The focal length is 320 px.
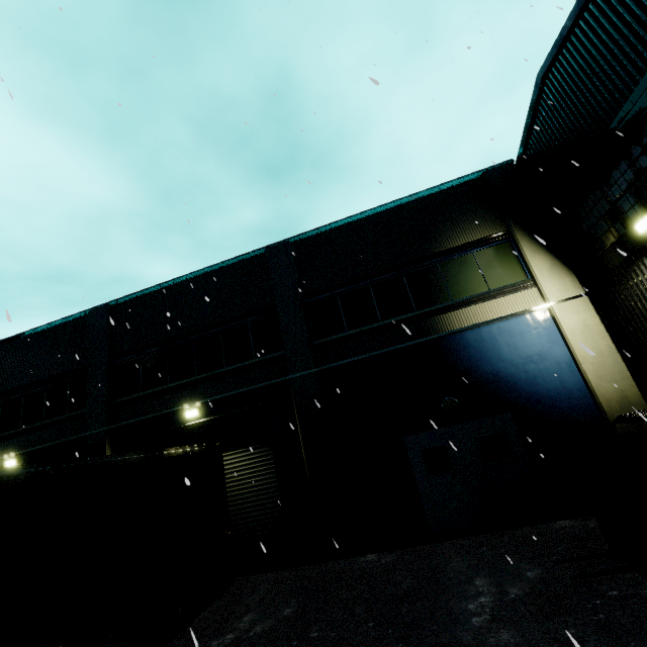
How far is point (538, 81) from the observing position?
8570 millimetres

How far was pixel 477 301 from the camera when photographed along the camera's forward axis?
991 cm

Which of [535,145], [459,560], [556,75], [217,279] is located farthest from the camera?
[217,279]

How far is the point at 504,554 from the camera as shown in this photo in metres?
6.73

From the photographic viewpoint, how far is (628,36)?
6078 mm

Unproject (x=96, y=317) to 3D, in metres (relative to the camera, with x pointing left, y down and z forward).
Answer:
(9.27, -0.23, 13.22)

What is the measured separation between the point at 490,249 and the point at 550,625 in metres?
9.12

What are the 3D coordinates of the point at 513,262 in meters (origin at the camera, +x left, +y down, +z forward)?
(-5.92, -1.91, 10.11)

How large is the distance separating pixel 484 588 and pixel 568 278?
811cm

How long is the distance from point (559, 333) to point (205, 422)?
1149 centimetres

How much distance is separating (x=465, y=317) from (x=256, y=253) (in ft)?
25.3

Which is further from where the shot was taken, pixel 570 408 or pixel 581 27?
pixel 570 408

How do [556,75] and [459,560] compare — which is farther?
[556,75]

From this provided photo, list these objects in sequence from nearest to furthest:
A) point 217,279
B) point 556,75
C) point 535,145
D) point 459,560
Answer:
point 459,560 → point 556,75 → point 535,145 → point 217,279

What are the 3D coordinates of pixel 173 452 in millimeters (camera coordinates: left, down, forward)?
(3767, 3234, 8117)

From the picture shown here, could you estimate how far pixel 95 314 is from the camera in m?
13.3

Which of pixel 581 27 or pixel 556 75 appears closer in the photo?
pixel 581 27

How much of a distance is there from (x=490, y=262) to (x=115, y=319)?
46.7 ft

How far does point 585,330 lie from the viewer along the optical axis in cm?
880

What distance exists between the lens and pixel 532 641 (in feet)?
13.8

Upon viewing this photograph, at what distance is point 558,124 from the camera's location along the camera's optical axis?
336 inches

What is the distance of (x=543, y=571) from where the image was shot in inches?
227

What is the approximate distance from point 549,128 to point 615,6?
2.92 m
